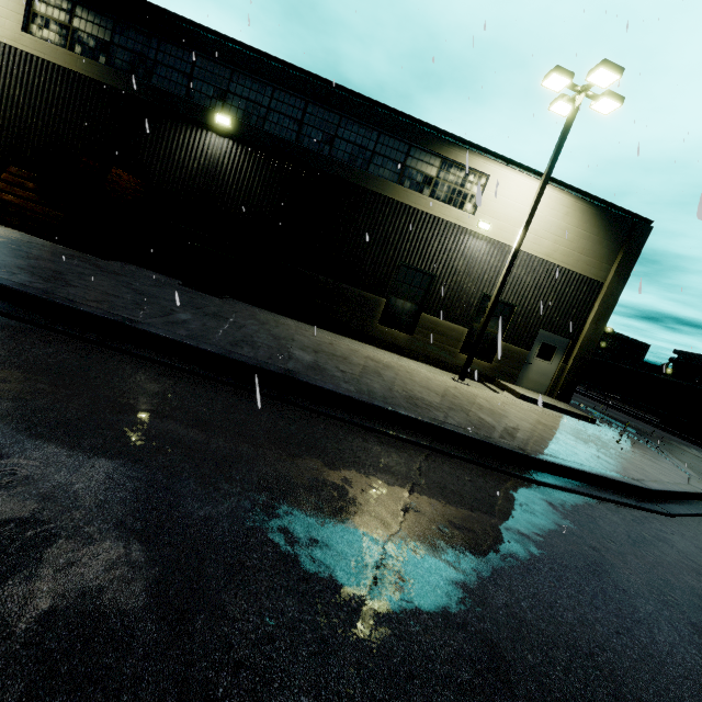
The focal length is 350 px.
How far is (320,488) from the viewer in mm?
3164

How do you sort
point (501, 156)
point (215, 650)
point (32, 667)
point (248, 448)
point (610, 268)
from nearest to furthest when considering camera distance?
point (32, 667) → point (215, 650) → point (248, 448) → point (501, 156) → point (610, 268)

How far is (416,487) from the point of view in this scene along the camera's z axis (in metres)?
3.85

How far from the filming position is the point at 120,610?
64.2 inches

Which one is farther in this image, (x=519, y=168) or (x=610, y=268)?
(x=610, y=268)

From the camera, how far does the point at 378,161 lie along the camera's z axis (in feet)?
41.6

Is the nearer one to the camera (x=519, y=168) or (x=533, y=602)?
(x=533, y=602)

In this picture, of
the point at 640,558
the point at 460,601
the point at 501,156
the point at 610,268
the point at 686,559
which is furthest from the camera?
the point at 610,268

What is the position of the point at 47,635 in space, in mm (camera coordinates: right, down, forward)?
(-1250, 1173, 1446)

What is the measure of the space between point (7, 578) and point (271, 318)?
859 centimetres

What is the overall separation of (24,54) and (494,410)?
18005mm

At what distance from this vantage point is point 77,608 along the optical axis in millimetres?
1579

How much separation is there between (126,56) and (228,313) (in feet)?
34.0

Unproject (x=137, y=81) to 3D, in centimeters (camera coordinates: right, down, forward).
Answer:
(-707, -892, 1162)

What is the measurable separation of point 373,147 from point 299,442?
12.1 m

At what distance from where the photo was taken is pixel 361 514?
300 centimetres

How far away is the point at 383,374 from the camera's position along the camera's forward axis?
7.91 metres

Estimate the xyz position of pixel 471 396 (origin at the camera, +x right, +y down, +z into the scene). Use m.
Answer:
(3.22, 1.22, 9.41)

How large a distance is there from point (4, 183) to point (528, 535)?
1481cm

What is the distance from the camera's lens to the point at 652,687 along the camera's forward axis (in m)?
2.33

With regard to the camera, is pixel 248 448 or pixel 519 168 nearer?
pixel 248 448

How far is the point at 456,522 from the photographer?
11.3 ft

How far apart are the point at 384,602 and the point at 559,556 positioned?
7.75 feet
